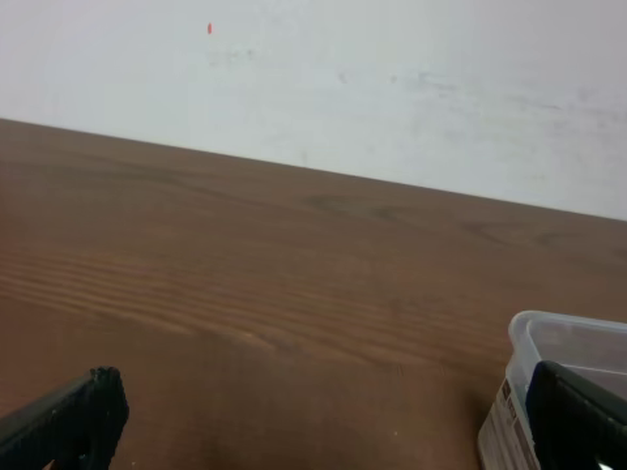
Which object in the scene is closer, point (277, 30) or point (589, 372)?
point (589, 372)

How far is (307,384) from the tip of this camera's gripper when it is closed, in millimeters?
215

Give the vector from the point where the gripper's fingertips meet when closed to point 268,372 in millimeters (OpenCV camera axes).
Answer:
(-32, 65, 208)

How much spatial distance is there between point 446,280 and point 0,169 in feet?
1.731

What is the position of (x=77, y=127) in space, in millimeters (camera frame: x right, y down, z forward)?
(-347, -158, 623)

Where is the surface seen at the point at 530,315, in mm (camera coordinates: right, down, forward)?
(121, 45, 234)

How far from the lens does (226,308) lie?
35.2 centimetres

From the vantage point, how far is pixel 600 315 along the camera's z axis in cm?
41.1

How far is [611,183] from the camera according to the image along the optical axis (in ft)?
1.892

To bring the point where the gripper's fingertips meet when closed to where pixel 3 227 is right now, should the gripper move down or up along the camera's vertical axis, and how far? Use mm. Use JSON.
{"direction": "up", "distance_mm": 41}

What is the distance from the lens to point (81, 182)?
0.501 metres

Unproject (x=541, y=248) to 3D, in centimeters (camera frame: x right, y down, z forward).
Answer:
(27.6, 1.7, 50.8)

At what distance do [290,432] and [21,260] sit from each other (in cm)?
28.3

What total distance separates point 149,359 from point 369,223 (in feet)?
0.957

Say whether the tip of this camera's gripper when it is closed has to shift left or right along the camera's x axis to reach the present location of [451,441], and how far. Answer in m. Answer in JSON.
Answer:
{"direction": "right", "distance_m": 0.090}

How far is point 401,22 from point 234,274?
36.0cm

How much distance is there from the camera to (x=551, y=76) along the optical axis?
517 millimetres

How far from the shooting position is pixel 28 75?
591 millimetres

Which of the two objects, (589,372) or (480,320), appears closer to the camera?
(589,372)

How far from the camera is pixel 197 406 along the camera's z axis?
0.272 metres

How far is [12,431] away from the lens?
0.065 m

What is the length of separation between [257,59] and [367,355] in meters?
0.402

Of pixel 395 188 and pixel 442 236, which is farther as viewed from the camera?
pixel 395 188

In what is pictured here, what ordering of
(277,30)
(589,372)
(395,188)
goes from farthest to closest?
(395,188) > (277,30) > (589,372)

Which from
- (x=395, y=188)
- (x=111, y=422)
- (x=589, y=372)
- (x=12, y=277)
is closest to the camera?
(x=111, y=422)

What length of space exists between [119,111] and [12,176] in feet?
0.564

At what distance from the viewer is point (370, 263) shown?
43.7cm
